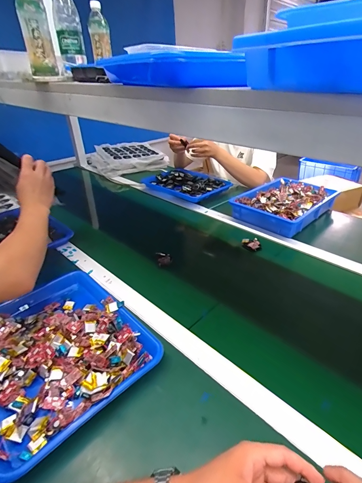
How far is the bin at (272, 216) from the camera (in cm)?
94.6
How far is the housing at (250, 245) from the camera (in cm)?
79.6
